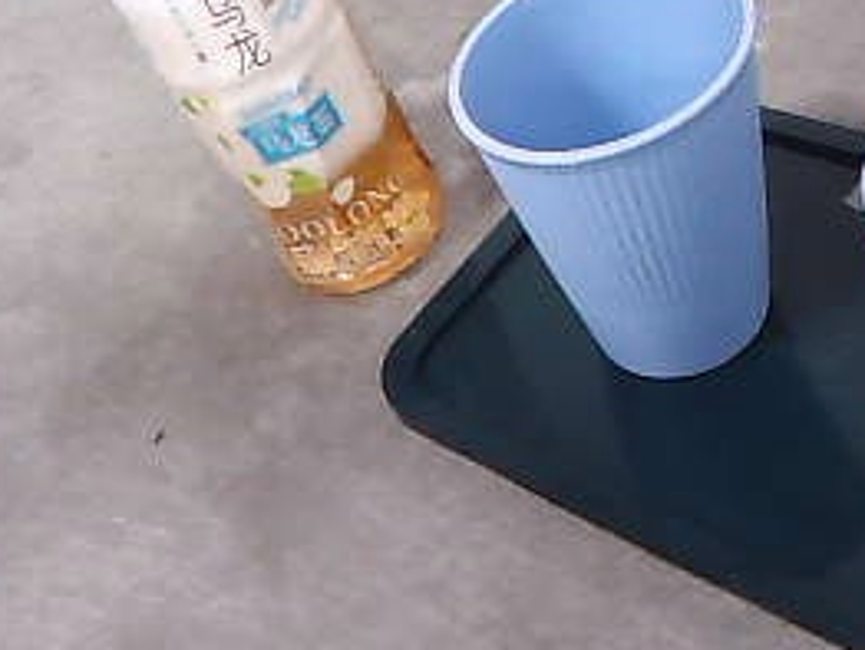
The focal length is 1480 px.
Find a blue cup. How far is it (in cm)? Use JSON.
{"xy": [609, 80], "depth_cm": 43.5}
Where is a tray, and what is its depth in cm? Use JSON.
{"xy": [800, 476], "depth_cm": 42.0}
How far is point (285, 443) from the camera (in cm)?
50.3
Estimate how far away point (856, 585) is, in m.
0.393
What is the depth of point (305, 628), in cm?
45.4
